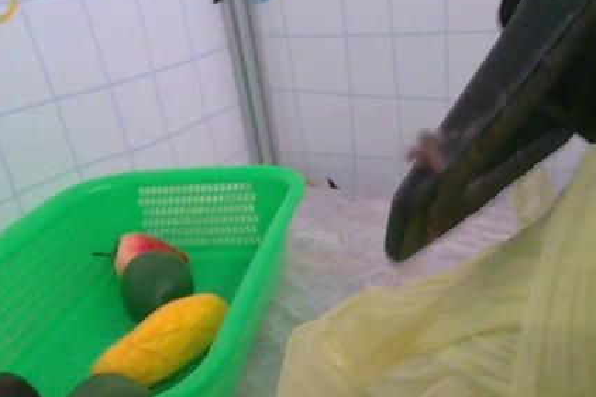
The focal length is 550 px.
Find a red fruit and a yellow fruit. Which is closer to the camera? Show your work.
Red fruit: pixel (133, 244), depth ≈ 56.1 cm
Yellow fruit: pixel (176, 332), depth ≈ 44.0 cm
Comparison: 44.0 < 56.1
Closer: yellow fruit
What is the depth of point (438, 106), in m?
0.750
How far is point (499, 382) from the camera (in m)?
0.086
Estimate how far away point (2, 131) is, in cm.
51.8
